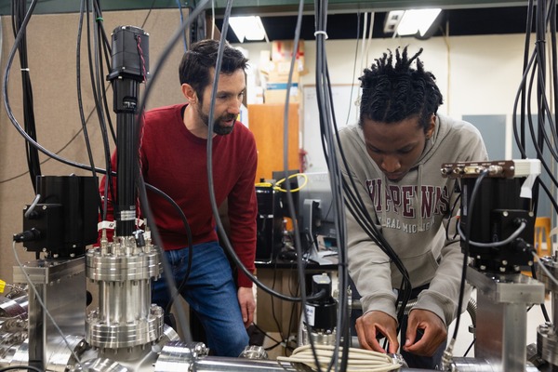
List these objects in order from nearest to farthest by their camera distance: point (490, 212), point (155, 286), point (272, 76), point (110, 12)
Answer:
point (490, 212) → point (155, 286) → point (110, 12) → point (272, 76)

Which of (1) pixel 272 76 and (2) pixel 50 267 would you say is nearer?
(2) pixel 50 267

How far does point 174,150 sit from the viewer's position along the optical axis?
155 cm

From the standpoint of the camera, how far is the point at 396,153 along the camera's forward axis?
1005 millimetres

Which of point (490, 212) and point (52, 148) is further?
point (52, 148)

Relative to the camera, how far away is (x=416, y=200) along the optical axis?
1.18m

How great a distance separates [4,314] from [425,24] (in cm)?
424

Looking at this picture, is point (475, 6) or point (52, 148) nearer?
point (475, 6)

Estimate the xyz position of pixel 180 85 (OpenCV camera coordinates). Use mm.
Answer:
(-460, -473, 1800)

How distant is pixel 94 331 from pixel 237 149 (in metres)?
1.16

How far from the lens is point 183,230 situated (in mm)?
1563

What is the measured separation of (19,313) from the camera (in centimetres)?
70

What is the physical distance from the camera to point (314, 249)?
7.32ft

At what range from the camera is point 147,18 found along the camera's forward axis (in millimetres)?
1831

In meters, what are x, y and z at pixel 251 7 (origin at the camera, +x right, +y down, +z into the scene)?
(-0.11, -0.73, 1.58)

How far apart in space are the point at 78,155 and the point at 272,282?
1259 mm

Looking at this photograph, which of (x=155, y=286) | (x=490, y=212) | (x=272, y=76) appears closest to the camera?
(x=490, y=212)

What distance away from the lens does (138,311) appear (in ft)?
2.02

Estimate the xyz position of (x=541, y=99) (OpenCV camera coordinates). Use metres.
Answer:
(0.49, -0.16, 0.72)

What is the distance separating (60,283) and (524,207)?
2.48 feet

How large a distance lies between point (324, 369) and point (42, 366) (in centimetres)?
45

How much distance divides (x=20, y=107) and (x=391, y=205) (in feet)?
6.10

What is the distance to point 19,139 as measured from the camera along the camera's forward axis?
1936 millimetres
